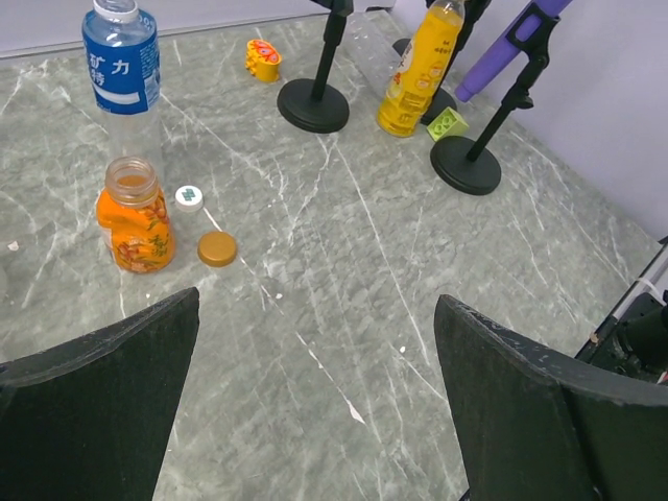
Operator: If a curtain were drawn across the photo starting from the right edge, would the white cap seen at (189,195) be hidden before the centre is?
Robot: no
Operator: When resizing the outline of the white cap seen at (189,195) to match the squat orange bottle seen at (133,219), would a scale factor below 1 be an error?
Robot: yes
